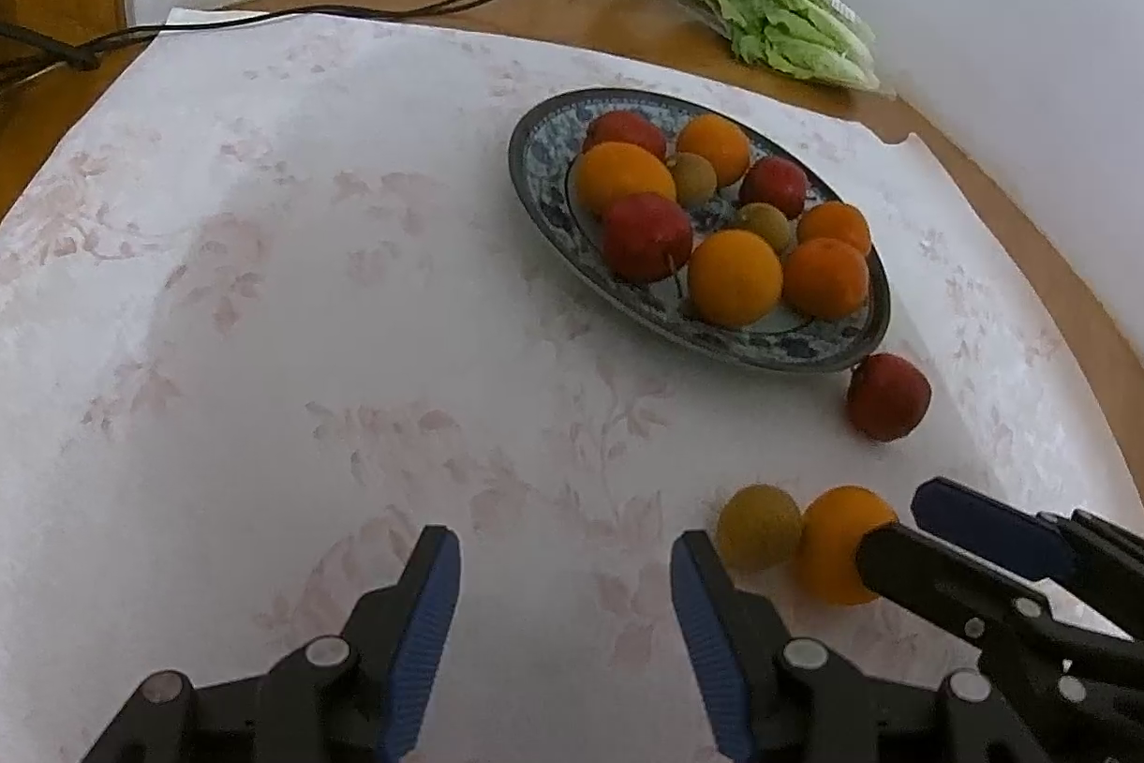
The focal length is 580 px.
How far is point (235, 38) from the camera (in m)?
0.255
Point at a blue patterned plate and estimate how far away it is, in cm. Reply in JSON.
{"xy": [784, 340], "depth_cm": 20.4}
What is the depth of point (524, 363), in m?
0.175
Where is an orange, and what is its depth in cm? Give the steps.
Position in the image: (733, 272)
Endpoints: (719, 231), (749, 323)
Size in pixels = √((749 - 719)² + (323 - 231)²) = 97 px
True size ≈ 3.2 cm
Depth = focal length × true size / size in pixels = 580 × 3.2 / 97 = 19.1 cm
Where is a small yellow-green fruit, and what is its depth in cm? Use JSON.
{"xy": [759, 531], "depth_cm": 14.4}
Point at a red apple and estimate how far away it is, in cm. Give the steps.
Position in the image: (649, 234)
Endpoints: (602, 238), (692, 238)
Size in pixels = 692 - 602 = 90 px
True size ≈ 3.0 cm
Depth = focal length × true size / size in pixels = 580 × 3.0 / 90 = 19.3 cm
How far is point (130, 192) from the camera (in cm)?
17.2
